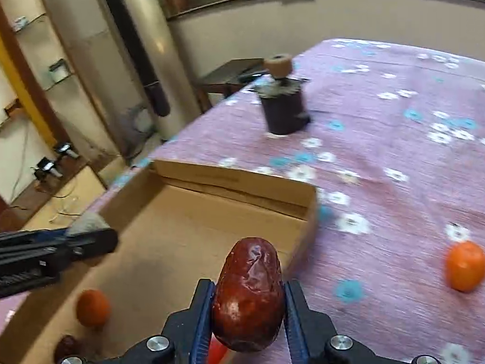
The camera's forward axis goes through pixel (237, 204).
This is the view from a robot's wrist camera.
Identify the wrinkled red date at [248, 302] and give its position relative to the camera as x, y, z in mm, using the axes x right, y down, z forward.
(1, 30, 94)

